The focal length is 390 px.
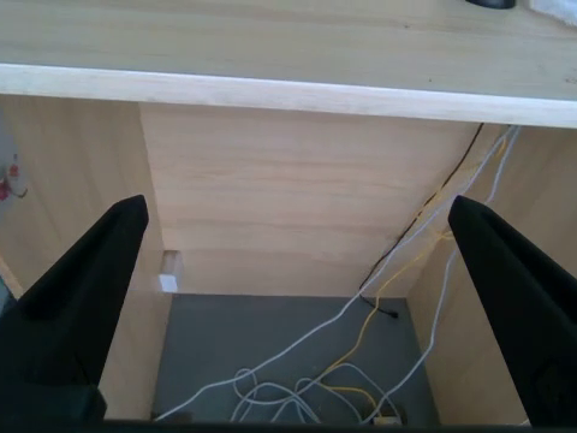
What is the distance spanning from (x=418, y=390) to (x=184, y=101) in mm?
1069

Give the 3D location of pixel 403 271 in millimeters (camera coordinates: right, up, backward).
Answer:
(319, -156, -1134)

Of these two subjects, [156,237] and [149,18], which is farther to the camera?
[156,237]

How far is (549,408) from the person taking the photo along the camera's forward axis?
8.8 centimetres

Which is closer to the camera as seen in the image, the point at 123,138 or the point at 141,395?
the point at 123,138

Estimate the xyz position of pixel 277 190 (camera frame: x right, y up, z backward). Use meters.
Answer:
(-0.029, 0.057, -0.909)

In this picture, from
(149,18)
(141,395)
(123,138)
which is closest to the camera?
(149,18)

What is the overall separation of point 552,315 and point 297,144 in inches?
29.68

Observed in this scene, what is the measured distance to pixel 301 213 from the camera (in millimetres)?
965

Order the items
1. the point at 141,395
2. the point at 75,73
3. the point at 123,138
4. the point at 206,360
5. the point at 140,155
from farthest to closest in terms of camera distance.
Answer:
the point at 206,360 → the point at 141,395 → the point at 140,155 → the point at 123,138 → the point at 75,73

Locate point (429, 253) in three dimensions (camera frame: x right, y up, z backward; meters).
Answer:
(0.374, -0.100, -1.081)

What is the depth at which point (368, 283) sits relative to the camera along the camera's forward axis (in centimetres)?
116.4

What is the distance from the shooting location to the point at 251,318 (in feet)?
3.715

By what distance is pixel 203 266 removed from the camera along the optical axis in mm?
1088

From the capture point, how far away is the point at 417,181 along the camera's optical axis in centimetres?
90.8

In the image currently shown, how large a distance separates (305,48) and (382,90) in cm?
6.4

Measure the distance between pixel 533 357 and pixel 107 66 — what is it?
0.257 m

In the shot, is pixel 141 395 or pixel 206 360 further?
pixel 206 360

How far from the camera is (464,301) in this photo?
0.947 m

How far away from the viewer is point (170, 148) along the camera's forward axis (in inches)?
31.77

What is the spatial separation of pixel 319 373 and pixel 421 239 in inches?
17.52

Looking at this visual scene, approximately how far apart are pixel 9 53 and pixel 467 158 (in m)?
0.816

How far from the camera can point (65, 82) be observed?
244mm
